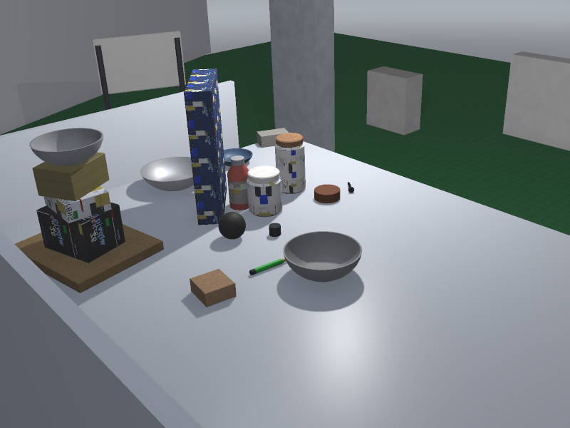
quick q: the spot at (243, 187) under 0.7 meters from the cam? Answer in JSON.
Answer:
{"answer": false}
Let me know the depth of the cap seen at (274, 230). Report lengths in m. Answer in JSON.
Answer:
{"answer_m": 1.34}
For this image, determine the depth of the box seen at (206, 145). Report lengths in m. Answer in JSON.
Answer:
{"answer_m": 1.33}
